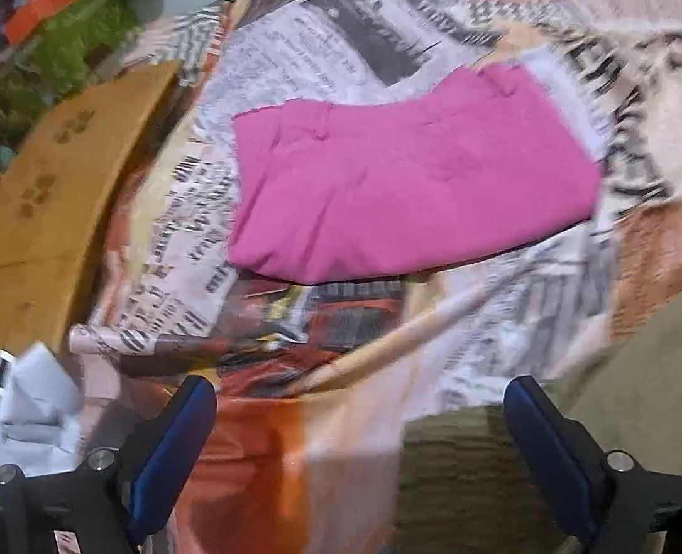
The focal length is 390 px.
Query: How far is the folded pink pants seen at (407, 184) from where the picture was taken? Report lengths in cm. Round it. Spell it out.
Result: twenty-four centimetres
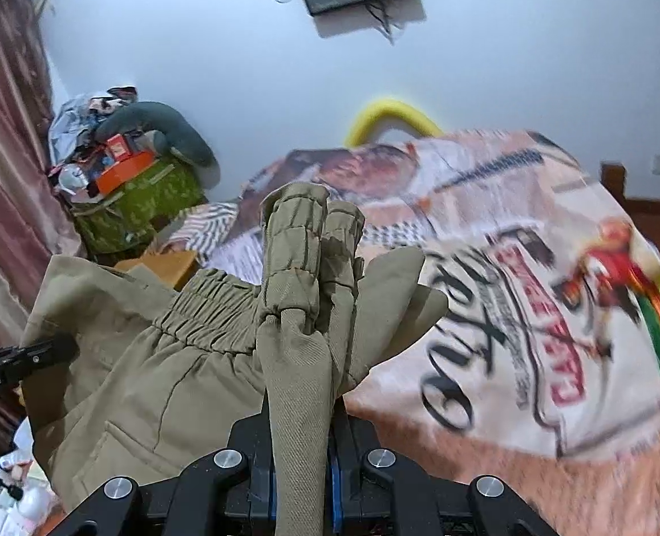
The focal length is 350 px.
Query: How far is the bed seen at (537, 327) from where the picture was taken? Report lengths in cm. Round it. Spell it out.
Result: thirty-one centimetres
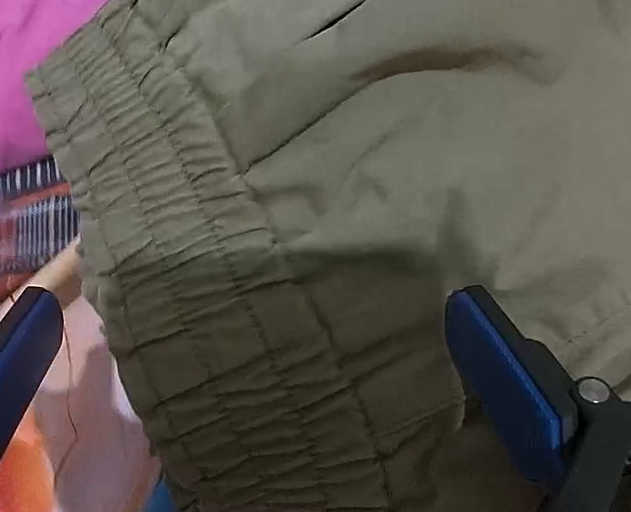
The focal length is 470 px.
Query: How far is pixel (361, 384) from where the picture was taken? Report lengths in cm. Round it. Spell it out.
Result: eleven centimetres
